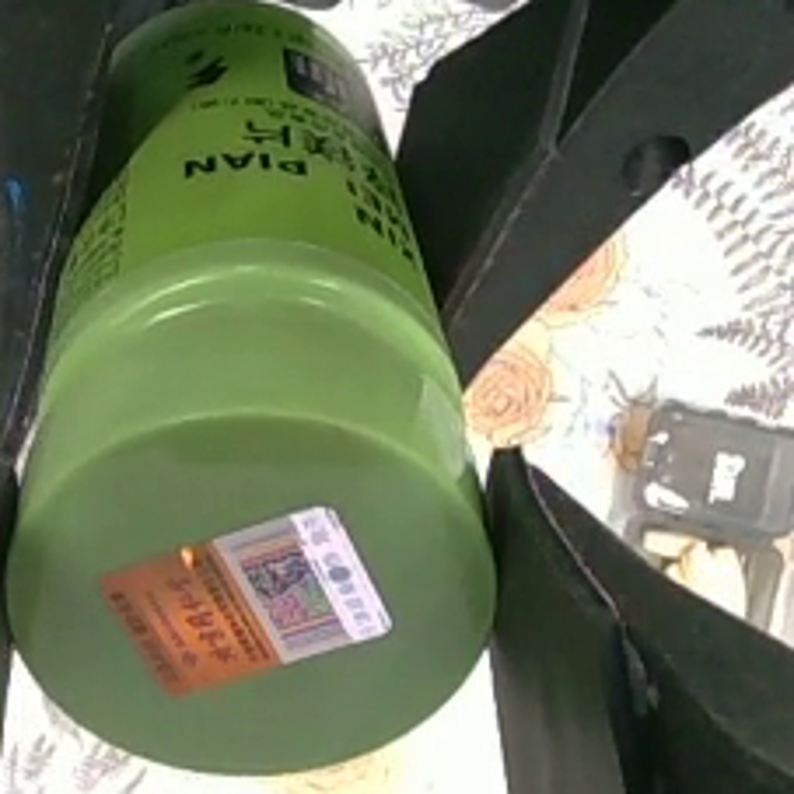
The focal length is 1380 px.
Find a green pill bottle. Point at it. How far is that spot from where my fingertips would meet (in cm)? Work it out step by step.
Where the fingertips would meet: at (257, 496), depth ≈ 14.9 cm
Green pill bottle: at (250, 568), depth ≈ 13.2 cm
Ahead = object depth - fingertip depth = 13.2 - 14.9 = -1.7 cm
Right of the fingertips ≈ -0.1 cm
Down from the fingertips ≈ 0.5 cm
Straight-line distance = √(ahead² + right² + down²) = √((-1.7)² + (-0.1)² + 0.5²) = 1.8 cm
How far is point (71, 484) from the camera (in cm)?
12.8
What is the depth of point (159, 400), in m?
0.13
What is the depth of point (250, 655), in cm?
13.7
